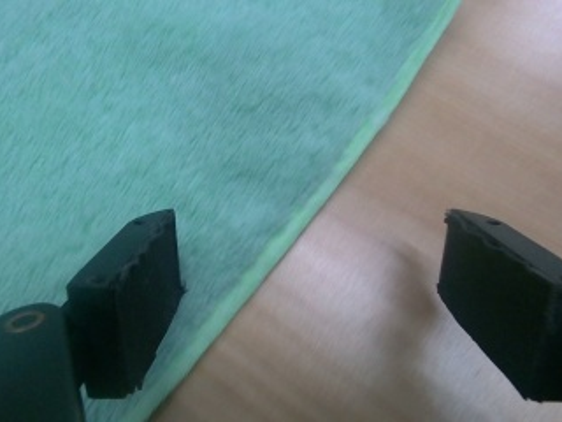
Please report the distance between the lens and the hem seen at column 327, row 185. I need it in cm. 12.2
How far off is pixel column 34, row 36 from whoever took this picture in cm? 12.6
Tell me how far it is between the hem seen at column 327, row 185 and pixel column 317, row 152. I need it in cm. 1.2
Depth estimate for pixel column 188, row 340, please. I need it in cm. 10.5
How far is it from pixel column 545, row 71 over to pixel column 366, row 94 in cm? 6.9
Tell me the distance from the camera to pixel column 545, row 71. I need it in cm. 14.1
What is the true 3D distance from pixel column 34, row 36 to pixel column 32, row 275 in cm? 8.4
